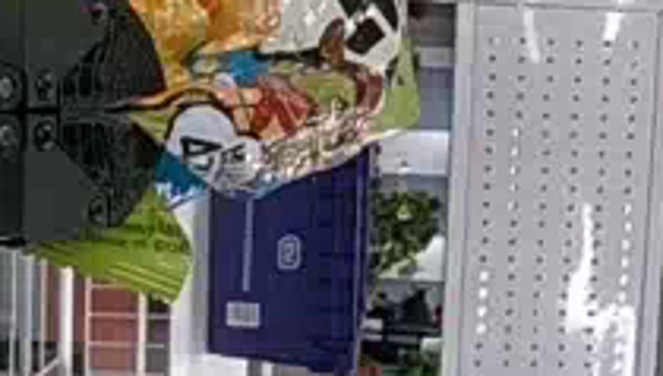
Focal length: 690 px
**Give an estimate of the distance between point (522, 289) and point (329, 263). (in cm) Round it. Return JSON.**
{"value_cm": 91}

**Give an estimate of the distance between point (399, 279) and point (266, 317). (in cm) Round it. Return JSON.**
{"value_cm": 813}

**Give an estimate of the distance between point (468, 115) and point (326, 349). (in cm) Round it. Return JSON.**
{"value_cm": 103}

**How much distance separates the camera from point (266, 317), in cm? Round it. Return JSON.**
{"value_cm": 155}

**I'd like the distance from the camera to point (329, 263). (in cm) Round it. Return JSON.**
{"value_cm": 150}

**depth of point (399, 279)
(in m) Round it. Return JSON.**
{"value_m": 9.56}

